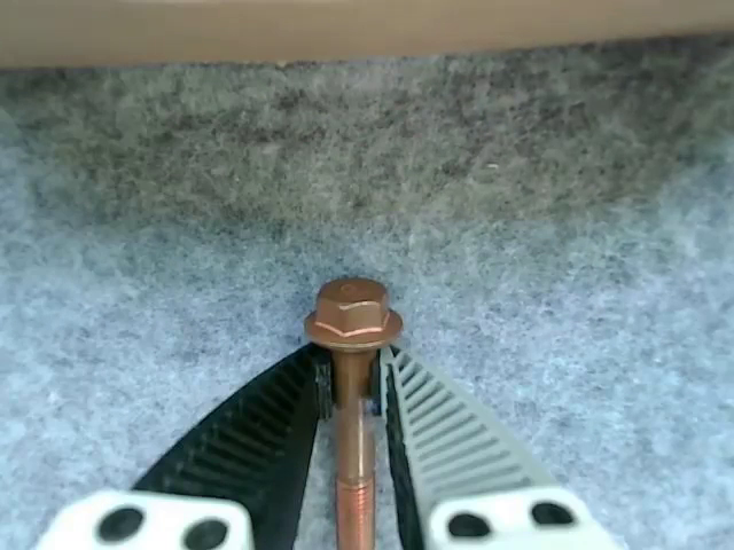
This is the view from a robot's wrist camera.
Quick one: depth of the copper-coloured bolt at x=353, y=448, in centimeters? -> around 12cm
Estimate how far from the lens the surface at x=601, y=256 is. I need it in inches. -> around 4in
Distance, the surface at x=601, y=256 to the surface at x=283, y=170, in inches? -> around 3in
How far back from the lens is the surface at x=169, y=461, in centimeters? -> around 8cm
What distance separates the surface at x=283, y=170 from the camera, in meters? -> around 0.10m
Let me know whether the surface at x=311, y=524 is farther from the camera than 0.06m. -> yes
